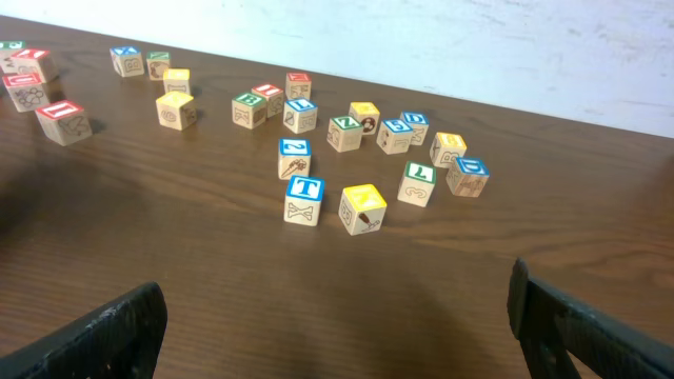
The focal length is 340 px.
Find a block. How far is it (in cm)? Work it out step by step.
Pixel: (361, 204)
Edges: (359, 185), (366, 232)
Size in the image = sqrt((366 - 359)^2 + (232 - 185)^2) = 48 px
True size: about 4.1 cm
Depth = focal length * true size / size in the image = 340 * 4.1 / 48 = 29.0 cm
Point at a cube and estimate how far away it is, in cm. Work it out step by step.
Pixel: (61, 116)
Edges: (43, 130), (85, 114)
Size in the image = sqrt((85 - 43)^2 + (130 - 114)^2) = 45 px
True size: about 4.2 cm
Depth = focal length * true size / size in the image = 340 * 4.2 / 45 = 31.7 cm
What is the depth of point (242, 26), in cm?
54.4
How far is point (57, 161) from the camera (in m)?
0.317
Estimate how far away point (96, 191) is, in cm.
29.5
